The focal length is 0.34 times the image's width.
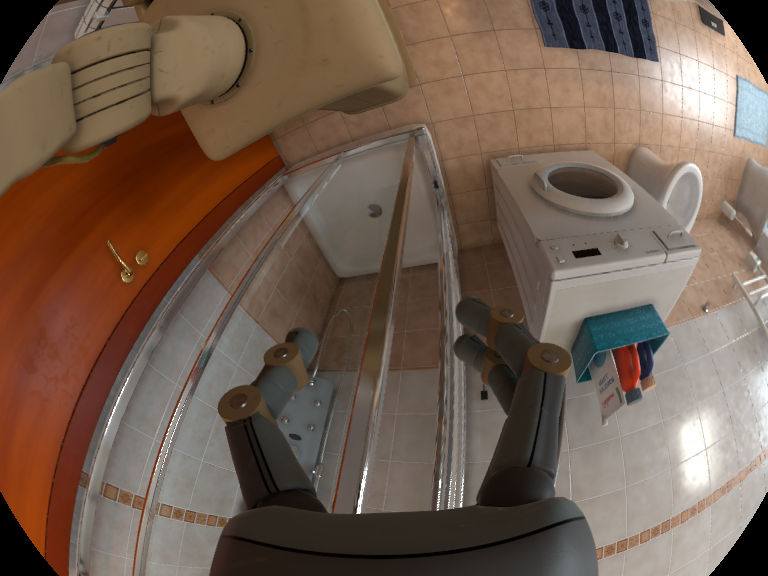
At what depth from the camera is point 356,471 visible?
0.20m

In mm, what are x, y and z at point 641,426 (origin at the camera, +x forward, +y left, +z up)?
(531, -958, -515)

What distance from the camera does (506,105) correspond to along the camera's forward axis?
0.91 meters

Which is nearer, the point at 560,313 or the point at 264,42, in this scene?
the point at 264,42

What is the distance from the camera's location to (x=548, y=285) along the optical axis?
0.59 m

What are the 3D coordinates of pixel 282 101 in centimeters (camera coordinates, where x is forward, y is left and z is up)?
(21.9, 11.0, 20.2)

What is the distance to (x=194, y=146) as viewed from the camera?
2.341 feet

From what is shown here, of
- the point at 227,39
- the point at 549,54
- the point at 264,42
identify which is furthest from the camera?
the point at 549,54

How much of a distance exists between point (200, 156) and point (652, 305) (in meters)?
1.70

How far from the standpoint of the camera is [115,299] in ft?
1.46

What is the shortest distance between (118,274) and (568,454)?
1.52 meters

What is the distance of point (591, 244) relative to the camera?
54.8 cm

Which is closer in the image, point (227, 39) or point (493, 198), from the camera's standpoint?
point (227, 39)

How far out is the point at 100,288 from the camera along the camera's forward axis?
0.40 meters

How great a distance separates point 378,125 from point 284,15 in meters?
1.08

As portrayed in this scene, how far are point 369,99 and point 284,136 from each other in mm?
702

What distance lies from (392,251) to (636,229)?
0.76 metres

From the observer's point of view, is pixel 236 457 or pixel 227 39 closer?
pixel 236 457

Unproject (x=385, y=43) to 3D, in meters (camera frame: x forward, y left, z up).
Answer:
(0.176, -0.001, 0.238)

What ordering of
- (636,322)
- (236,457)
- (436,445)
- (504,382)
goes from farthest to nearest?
(636,322)
(436,445)
(504,382)
(236,457)

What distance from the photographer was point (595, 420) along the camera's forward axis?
651mm

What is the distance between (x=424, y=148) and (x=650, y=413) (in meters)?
1.46

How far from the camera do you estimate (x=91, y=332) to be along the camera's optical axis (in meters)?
0.36
